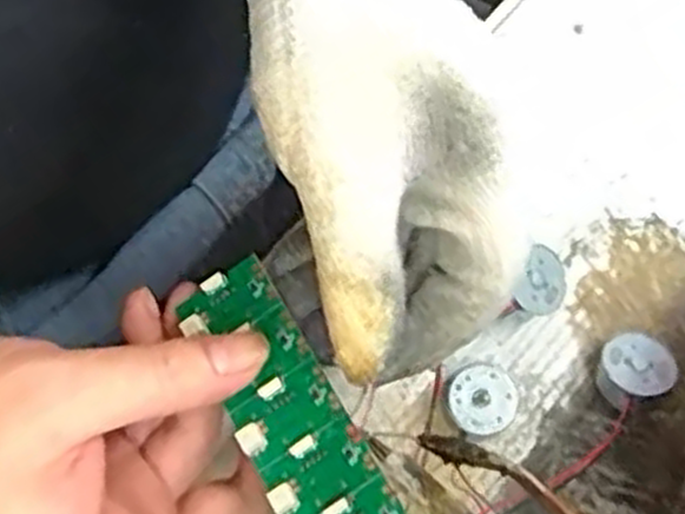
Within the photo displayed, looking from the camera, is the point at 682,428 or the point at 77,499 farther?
the point at 682,428

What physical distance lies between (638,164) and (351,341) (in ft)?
0.479

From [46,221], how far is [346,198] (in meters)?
0.210

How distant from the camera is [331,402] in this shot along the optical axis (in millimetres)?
266

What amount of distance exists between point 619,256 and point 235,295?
141mm

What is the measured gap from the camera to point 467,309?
25.2 centimetres

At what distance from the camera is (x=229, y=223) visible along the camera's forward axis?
1.499ft

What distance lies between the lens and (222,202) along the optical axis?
0.450 metres

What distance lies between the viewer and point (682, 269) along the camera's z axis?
12.89 inches

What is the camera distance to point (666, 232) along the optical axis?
33.1 cm

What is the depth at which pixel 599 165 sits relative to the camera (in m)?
0.334

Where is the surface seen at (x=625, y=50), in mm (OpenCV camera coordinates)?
(109, -80, 345)

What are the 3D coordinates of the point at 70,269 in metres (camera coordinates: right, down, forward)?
(-0.127, 0.005, 0.430)

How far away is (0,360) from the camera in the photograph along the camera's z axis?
0.252 metres

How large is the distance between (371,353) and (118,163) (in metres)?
0.207

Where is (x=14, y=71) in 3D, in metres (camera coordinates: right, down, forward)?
(-0.124, -0.071, 0.345)

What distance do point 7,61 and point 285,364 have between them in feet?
0.542

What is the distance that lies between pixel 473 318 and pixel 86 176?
0.723ft

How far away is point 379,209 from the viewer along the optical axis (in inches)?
9.63
